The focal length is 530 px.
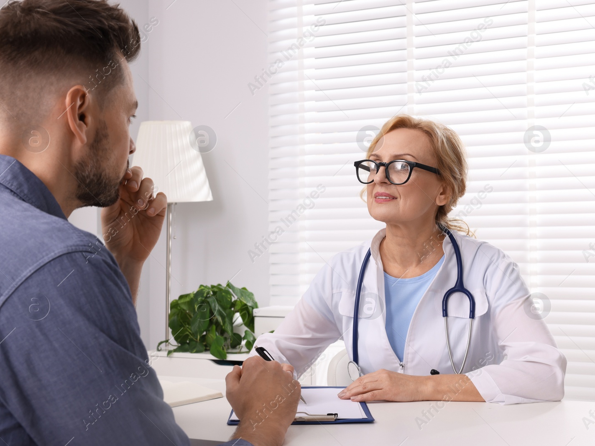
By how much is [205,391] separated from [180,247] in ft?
6.51

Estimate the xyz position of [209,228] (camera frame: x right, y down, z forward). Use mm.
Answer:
(-543, 36, 3236)

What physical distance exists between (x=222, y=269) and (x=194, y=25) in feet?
5.07

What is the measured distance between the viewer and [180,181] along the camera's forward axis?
2.82 m

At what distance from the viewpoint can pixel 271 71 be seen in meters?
3.13

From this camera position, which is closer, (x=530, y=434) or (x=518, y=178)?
(x=530, y=434)

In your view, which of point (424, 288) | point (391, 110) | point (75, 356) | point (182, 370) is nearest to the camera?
point (75, 356)

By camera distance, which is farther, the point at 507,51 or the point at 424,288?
the point at 507,51

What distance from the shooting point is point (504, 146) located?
274 cm

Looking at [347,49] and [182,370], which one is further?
[347,49]

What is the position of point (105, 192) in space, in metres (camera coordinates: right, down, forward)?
(-0.34, -0.05, 0.93)

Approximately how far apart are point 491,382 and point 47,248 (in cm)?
108

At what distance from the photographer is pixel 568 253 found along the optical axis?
2.63m

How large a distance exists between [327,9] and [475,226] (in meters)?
1.49

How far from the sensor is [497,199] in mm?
2736

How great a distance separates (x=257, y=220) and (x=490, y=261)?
1.71 meters

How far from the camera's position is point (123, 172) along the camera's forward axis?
98cm

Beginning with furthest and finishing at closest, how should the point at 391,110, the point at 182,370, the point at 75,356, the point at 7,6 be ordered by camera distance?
1. the point at 391,110
2. the point at 182,370
3. the point at 7,6
4. the point at 75,356

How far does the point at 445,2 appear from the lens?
2.83 metres

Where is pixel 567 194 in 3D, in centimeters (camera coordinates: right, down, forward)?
(133, -14, 263)

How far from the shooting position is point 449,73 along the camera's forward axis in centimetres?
282

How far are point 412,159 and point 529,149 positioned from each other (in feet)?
3.86

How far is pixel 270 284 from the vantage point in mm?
3117
